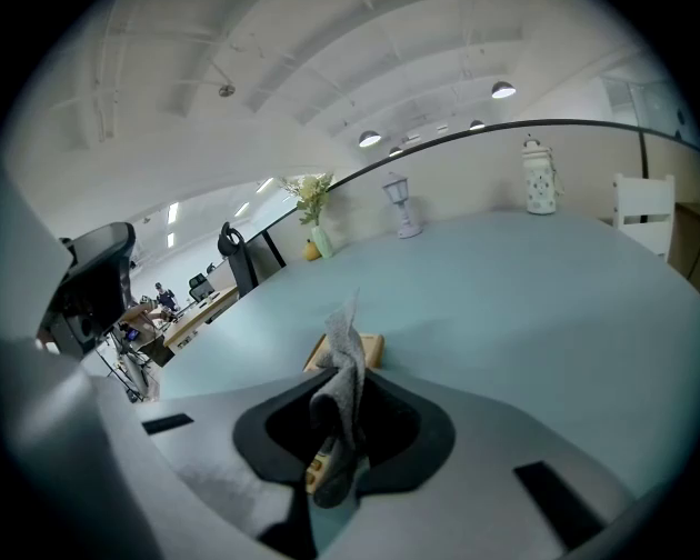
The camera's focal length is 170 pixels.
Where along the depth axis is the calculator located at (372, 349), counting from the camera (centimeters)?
Approximately 15 centimeters.

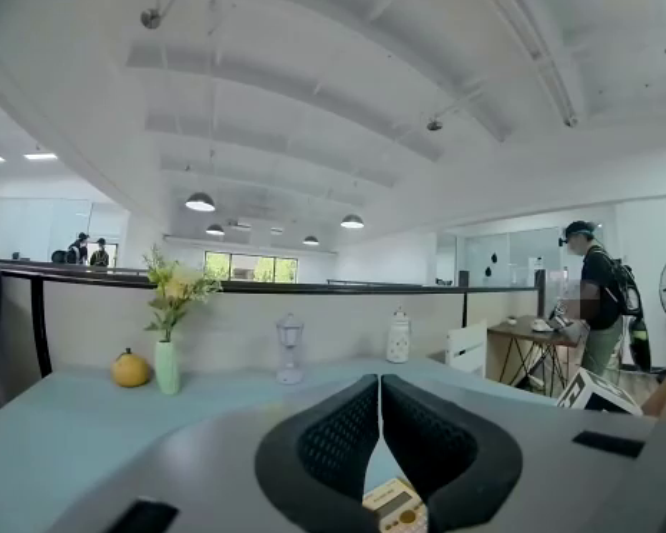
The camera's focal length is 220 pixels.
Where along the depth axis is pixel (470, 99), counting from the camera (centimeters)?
Approximately 219 centimeters.

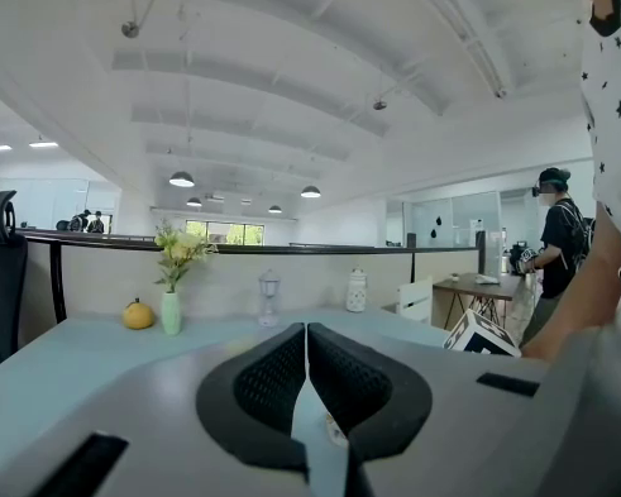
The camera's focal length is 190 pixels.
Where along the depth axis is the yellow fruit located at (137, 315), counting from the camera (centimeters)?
Approximately 43 centimeters.

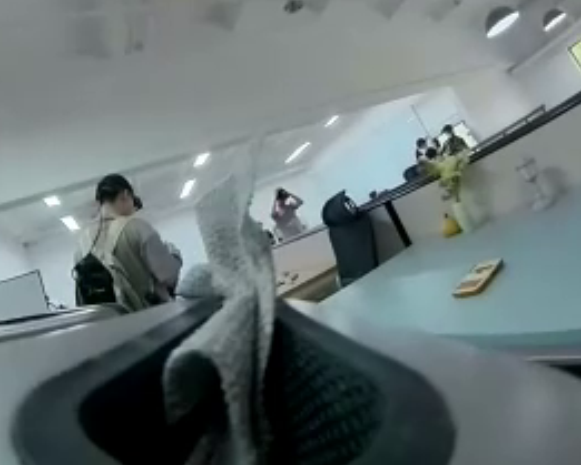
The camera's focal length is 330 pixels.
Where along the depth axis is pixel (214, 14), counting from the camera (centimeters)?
Approximately 308 centimeters.

